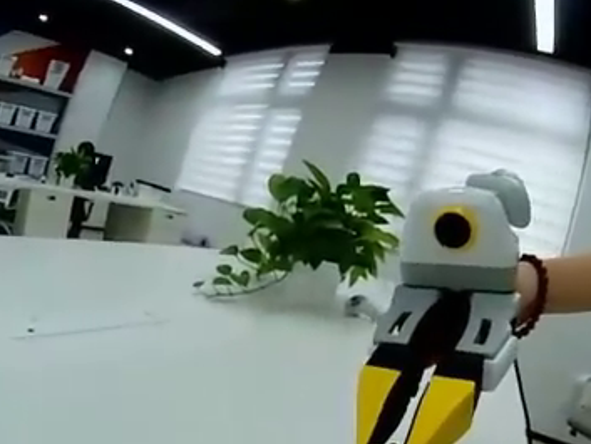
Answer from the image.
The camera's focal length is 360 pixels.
What is the depth value of the surface at x=186, y=185, in cm?
Roughly 424.4 centimeters.

Which is at a greater distance from the camera, the surface at x=307, y=320 or the surface at x=488, y=382?
The surface at x=307, y=320.

What depth would a depth sensor at the camera report for the surface at x=432, y=98, in cm?
Roughly 258.3 centimeters.

How far away does the surface at x=267, y=439 sit from the point where this was shot, in cm?
Roughly 29.8 centimeters.

